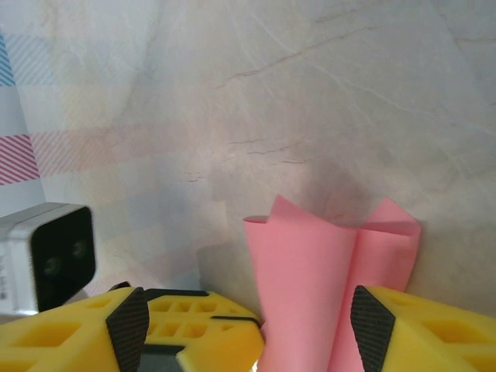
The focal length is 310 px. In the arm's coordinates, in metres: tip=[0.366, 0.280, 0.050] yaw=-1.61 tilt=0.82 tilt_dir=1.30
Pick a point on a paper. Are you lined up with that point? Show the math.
Paper: at (311, 261)
Spot straight below the gripper: (311, 262)
Gap right in the picture ≈ -0.001 m
Gap up in the picture ≈ 0.000 m
Picture right, in the arm's axes = (cos(yaw), sin(yaw)) = (cos(-1.61), sin(-1.61)) = (-0.039, -0.999)
Picture up, in the arm's axes = (-sin(yaw), cos(yaw)) = (0.999, -0.039)
Move = gap right × picture right + gap up × picture up = -0.001 × (-0.039, -0.999) + 0.000 × (0.999, -0.039) = (0.000, 0.001) m
Target = tip + move = (0.366, 0.280) + (0.000, 0.001) = (0.366, 0.281) m
Distance to move = √(0.000² + 0.001²) = 0.001 m
Lined up (within 0.02 m)? 0.001 < 0.02, so yes
